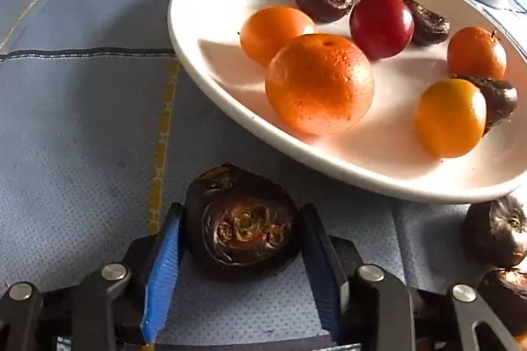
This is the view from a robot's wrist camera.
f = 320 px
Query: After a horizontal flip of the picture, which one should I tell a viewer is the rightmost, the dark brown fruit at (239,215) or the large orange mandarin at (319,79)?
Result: The dark brown fruit.
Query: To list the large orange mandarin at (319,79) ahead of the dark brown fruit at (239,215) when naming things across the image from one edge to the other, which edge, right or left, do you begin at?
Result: Right.
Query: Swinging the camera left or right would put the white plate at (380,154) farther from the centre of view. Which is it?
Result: Left.
